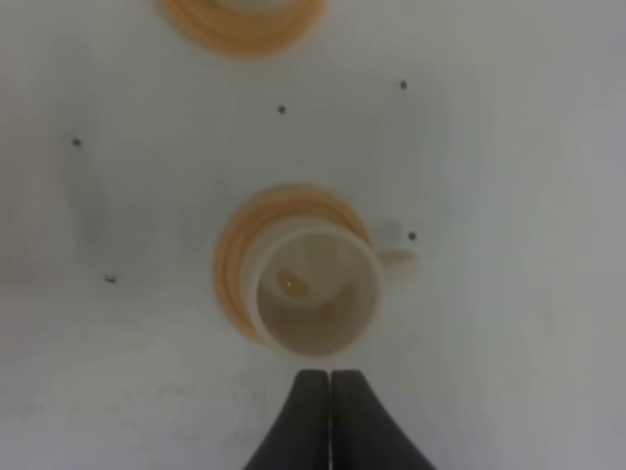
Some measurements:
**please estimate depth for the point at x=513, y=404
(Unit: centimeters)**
It's 30 centimeters away.

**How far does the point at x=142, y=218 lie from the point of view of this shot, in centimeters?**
Roughly 25 centimeters from the viewpoint.

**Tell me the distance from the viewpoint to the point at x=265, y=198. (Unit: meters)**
Roughly 0.26 meters from the viewpoint.

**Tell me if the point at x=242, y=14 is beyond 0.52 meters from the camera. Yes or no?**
No.

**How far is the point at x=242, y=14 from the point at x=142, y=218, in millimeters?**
Looks like 93 millimeters.

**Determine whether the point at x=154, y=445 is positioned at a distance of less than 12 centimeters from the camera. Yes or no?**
No.

